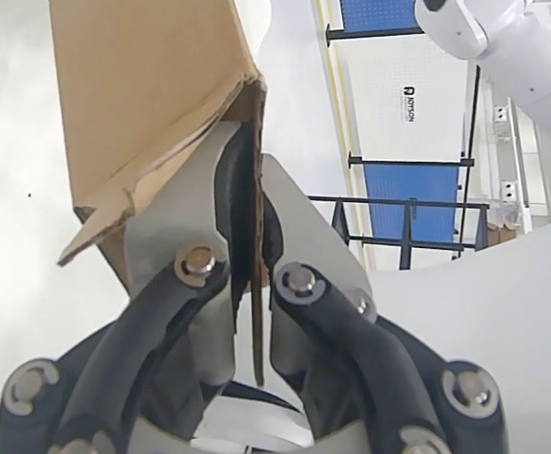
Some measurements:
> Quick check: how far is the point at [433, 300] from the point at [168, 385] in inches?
18.6
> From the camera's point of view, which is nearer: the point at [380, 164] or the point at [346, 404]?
point at [346, 404]
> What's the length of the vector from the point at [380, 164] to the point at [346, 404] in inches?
161.4
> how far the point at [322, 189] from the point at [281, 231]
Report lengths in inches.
135.1
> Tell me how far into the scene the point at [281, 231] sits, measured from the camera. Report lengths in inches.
3.9
